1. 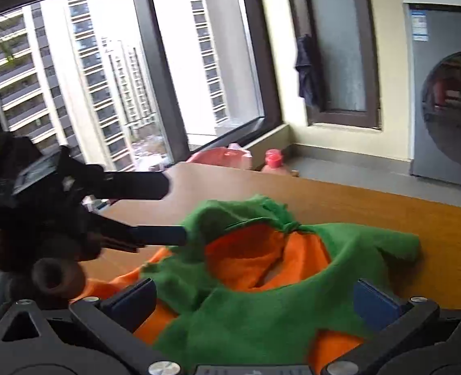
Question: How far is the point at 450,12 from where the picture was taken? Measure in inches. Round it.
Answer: 34

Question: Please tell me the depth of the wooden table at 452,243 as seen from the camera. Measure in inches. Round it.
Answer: 11

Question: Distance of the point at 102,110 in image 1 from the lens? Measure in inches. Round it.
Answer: 45

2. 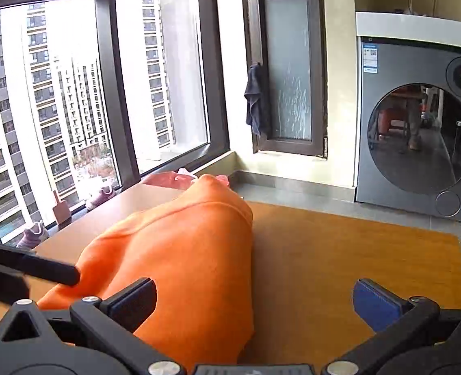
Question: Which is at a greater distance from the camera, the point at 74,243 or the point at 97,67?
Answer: point at 97,67

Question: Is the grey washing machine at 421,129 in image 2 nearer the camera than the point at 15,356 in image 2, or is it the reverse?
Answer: point at 15,356 in image 2

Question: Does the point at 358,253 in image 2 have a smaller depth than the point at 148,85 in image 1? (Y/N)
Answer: Y

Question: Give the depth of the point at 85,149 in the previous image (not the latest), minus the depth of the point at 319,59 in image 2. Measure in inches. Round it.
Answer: -12

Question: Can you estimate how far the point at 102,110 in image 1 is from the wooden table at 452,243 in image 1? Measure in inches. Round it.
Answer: 48

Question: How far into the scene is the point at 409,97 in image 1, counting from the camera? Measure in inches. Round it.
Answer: 49

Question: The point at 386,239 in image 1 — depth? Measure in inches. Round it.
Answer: 10

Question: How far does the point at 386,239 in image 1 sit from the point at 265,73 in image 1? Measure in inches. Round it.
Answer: 63

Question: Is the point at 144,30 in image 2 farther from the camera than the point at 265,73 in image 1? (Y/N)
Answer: N

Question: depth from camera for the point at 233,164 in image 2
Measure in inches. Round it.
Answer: 75

